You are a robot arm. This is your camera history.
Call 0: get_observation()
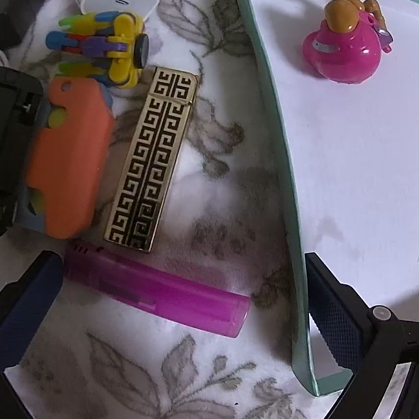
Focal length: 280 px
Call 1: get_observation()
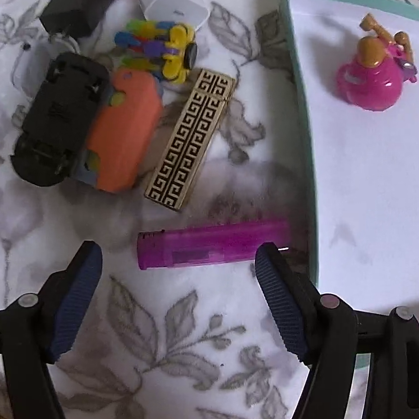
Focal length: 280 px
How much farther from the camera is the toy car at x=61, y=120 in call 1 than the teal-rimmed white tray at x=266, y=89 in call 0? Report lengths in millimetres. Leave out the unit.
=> 21
